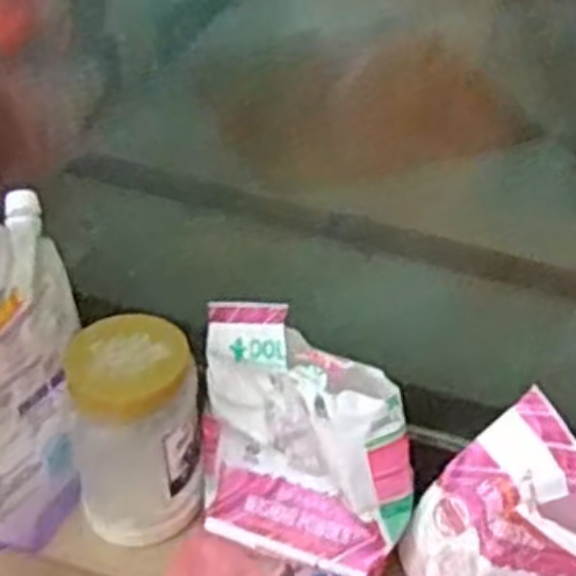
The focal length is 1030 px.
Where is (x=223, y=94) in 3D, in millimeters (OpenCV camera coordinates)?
(-83, -253, 1357)

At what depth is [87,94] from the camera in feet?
4.105

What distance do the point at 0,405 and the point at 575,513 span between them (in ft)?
1.443

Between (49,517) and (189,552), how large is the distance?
123 millimetres

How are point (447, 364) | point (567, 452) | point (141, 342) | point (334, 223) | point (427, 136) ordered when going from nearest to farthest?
1. point (567, 452)
2. point (141, 342)
3. point (447, 364)
4. point (334, 223)
5. point (427, 136)

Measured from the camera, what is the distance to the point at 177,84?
1354 millimetres

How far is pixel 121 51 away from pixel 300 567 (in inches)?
30.18

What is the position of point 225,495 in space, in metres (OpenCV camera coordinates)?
(-0.052, 0.173, 0.879)

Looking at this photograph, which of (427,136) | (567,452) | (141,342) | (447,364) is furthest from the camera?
(427,136)

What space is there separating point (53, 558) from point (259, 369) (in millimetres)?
246

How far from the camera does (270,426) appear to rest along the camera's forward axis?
32.93 inches

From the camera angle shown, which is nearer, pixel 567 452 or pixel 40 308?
pixel 567 452

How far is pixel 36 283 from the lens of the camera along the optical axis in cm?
82.3

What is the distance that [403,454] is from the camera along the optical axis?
0.780 m

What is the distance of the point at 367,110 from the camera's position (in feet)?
4.434

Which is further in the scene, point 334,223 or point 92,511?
point 334,223

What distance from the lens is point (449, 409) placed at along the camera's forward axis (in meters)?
0.866

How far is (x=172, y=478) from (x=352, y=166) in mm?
609

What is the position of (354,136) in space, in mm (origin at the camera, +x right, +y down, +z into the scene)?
(87, -199, 1349)

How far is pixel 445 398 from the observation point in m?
0.875

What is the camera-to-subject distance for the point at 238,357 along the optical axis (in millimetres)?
833

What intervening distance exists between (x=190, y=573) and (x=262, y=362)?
184 mm

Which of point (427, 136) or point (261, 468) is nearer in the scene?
point (261, 468)
